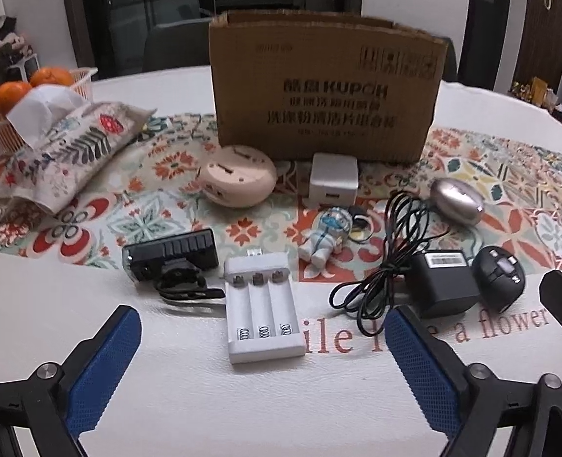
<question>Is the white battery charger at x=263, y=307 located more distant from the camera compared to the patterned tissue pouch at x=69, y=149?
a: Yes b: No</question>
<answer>b</answer>
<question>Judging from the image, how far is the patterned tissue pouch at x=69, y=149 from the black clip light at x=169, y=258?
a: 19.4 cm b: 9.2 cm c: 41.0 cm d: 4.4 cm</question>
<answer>a</answer>
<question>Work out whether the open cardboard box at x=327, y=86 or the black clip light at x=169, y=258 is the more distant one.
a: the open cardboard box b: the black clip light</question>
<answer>a</answer>
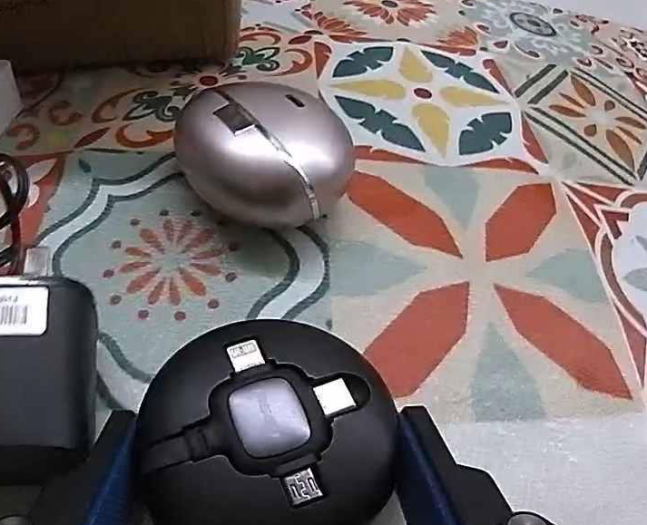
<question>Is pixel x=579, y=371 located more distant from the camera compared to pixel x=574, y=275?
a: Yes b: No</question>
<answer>b</answer>
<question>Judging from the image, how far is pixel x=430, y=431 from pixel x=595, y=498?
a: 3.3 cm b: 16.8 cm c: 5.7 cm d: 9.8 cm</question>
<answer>c</answer>
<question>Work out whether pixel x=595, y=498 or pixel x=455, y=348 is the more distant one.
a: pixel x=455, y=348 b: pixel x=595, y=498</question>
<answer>a</answer>
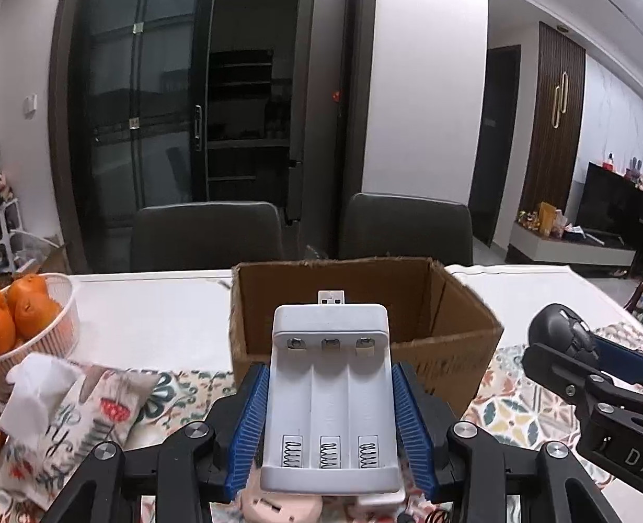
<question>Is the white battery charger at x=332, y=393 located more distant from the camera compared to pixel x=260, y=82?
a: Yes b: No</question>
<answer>b</answer>
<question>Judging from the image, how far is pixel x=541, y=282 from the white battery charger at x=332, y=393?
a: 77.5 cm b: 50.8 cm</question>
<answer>a</answer>
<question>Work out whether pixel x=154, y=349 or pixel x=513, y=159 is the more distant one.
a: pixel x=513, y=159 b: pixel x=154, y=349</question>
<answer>a</answer>
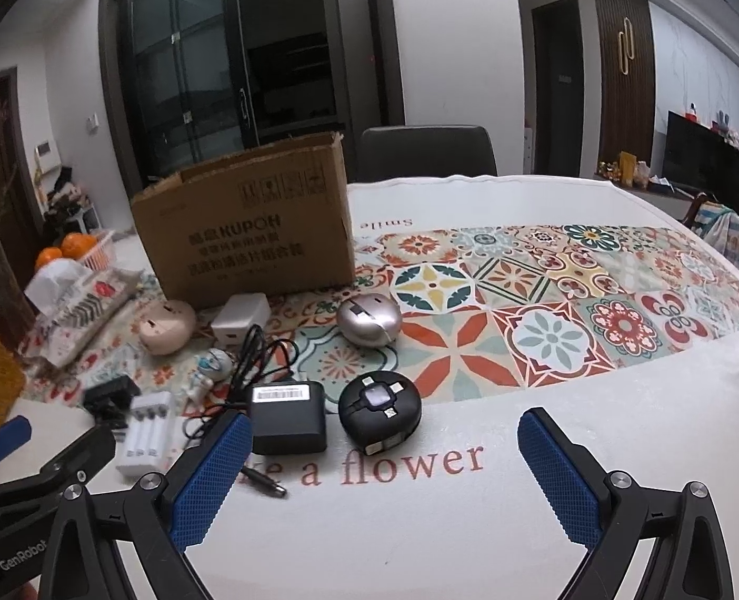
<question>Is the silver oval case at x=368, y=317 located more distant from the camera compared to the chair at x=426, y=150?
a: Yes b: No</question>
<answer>b</answer>
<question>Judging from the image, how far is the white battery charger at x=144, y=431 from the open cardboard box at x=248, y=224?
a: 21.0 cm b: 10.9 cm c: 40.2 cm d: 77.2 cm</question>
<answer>a</answer>
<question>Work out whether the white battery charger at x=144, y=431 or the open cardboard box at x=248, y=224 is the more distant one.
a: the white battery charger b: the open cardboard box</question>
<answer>b</answer>
